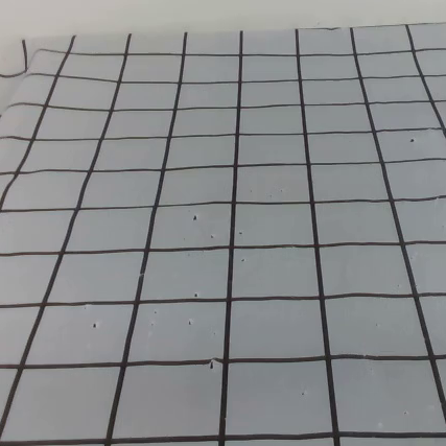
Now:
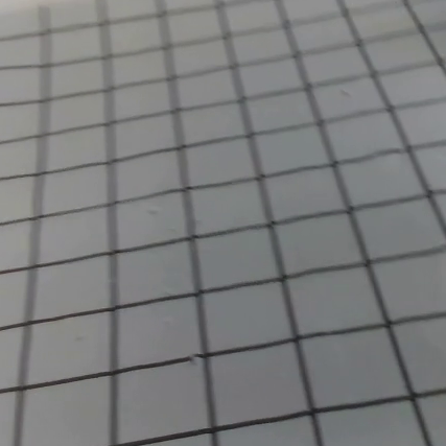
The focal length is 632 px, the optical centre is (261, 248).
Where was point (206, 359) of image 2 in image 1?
[226, 365]
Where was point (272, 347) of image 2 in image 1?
[300, 363]
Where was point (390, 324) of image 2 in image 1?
[433, 357]
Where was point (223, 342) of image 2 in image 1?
[247, 350]
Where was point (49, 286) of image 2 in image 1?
[72, 272]
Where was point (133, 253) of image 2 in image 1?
[166, 253]
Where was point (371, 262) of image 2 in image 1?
[419, 295]
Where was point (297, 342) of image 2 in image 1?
[328, 360]
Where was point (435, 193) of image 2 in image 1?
out of view
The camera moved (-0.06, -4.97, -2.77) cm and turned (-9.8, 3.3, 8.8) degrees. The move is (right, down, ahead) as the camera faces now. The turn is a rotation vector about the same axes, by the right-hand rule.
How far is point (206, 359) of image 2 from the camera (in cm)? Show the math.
Match in image 1: (226, 365)
Lens distortion: small
Without the rotation = (226, 365) rotated by (9.8, -3.3, -8.8) degrees = (200, 263)
Disparity in y = 263 - 359 = -96 px
Pixels from centre = 263 - 248 = 15 px
Depth = (focal length * move down - pixels from centre * move ahead) / disparity = (632 * (-4.97) - 15 * (-2.77)) / (-96) = (-3141.04 - (-41.55)) / (-96) = -3099.49 / (-96) = 32.3 cm
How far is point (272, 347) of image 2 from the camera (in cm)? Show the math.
Match in image 1: (300, 363)
Lens distortion: small
Without the rotation = (300, 363) rotated by (9.8, -3.3, -8.8) degrees = (272, 250)
Disparity in y = 250 - 347 = -97 px
Pixels from centre = 250 - 248 = 2 px
Depth = (focal length * move down - pixels from centre * move ahead) / disparity = (632 * (-4.97) - 2 * (-2.77)) / (-97) = (-3141.04 - (-5.54)) / (-97) = -3135.5 / (-97) = 32.3 cm
